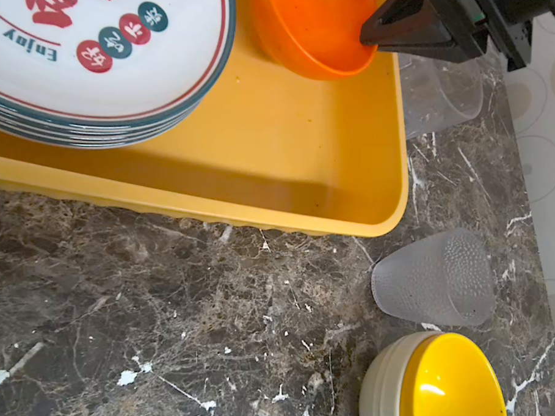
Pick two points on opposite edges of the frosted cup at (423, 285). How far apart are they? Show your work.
True size ≈ 9.7 cm
Endpoints: (374, 297), (491, 271)
Size in the image = sqrt((491 - 374)^2 + (297 - 271)^2) = 120 px
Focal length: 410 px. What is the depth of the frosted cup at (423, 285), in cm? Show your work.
Depth = focal length * true size / size in the image = 410 * 9.7 / 120 = 33.1 cm
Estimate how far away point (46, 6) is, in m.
0.218
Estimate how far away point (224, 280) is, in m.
0.288
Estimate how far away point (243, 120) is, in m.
0.319
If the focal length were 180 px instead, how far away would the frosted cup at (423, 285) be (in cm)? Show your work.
Depth = focal length * true size / size in the image = 180 * 9.7 / 120 = 14.5 cm
